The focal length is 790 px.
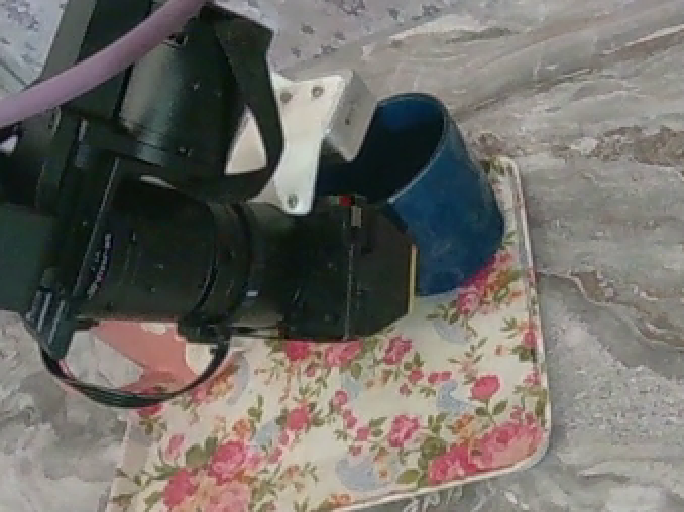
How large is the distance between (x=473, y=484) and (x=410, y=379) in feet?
0.25

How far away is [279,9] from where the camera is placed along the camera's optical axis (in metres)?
0.75

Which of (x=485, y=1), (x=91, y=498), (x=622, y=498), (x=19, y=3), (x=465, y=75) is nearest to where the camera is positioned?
(x=622, y=498)

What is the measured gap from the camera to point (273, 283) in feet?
1.09

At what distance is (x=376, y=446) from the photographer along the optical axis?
41.7cm

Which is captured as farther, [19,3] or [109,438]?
[19,3]

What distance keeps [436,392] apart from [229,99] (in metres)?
0.21

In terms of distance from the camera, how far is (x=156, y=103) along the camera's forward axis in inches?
10.31

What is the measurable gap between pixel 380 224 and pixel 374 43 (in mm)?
371

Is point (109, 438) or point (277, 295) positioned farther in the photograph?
point (109, 438)

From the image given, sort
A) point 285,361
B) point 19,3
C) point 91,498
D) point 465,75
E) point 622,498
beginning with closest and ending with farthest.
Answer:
point 622,498
point 285,361
point 91,498
point 465,75
point 19,3

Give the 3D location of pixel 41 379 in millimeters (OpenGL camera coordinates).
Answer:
(-262, -108, -678)

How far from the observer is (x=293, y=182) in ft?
1.17

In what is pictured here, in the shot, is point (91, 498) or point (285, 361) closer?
point (285, 361)

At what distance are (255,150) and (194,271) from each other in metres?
0.06

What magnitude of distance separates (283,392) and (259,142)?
212mm

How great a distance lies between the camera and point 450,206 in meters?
0.41

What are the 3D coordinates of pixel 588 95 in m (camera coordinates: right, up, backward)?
(0.154, 0.100, -0.498)

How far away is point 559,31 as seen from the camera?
55.6 centimetres

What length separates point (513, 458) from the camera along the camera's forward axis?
367 millimetres

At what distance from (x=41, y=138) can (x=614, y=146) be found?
32.5 cm

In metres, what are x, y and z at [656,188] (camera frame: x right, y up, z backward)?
(0.168, 0.036, -0.423)

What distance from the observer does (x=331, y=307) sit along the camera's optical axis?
34.5cm
